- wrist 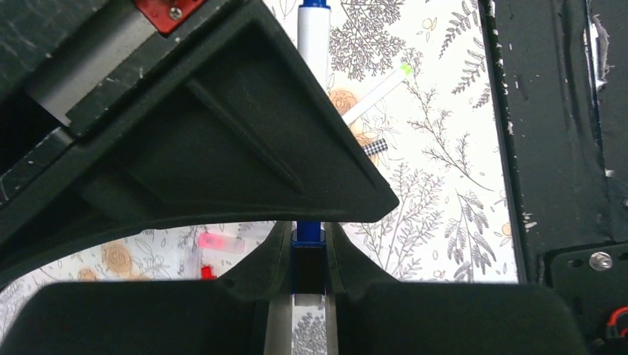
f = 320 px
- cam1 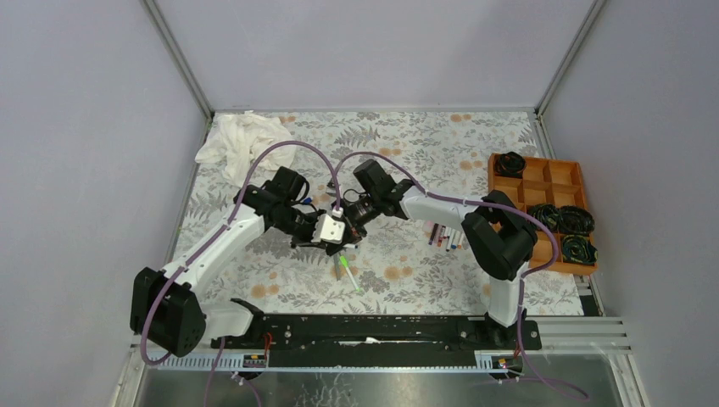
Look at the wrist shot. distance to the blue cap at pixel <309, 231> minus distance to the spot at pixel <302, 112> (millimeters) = 22
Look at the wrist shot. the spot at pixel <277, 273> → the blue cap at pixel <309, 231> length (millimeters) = 36
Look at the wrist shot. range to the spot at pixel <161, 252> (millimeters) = 292
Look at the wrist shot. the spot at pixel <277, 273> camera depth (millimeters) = 81
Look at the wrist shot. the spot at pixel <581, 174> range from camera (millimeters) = 241
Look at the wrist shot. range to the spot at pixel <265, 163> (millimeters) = 94
